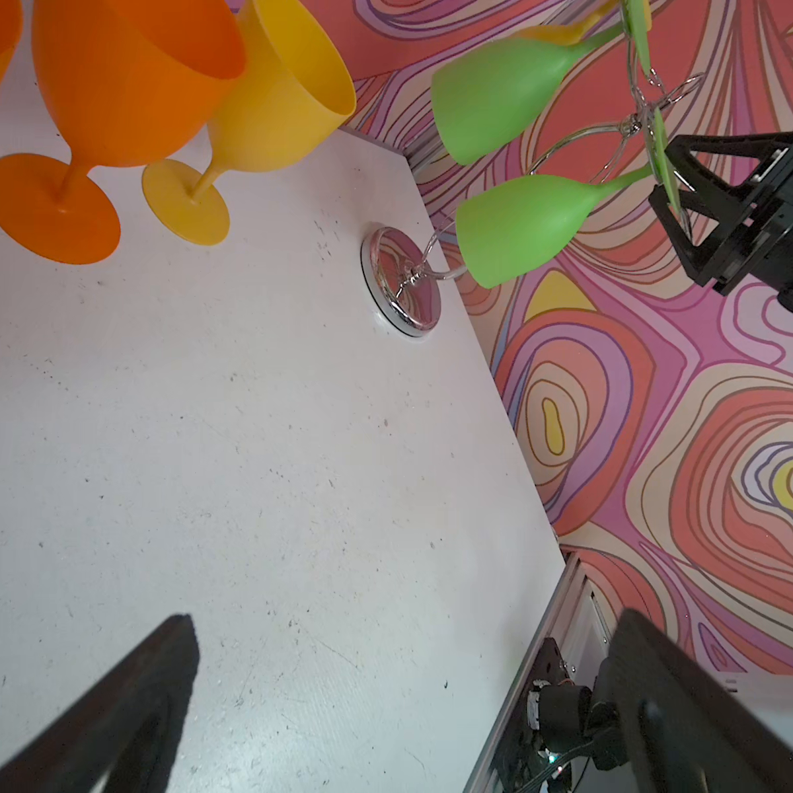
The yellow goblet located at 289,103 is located 11.5 inches from the end effector's fingertips.
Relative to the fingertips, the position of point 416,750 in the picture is lower.
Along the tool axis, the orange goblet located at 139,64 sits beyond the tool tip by 6.8 inches.
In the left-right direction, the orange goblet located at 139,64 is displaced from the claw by 4.3 inches to the left.
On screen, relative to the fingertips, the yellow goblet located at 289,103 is higher.
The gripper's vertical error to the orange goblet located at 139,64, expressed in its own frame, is 4.7 inches up.
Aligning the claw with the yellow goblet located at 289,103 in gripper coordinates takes 2.5 inches to the left and 4.4 inches up.
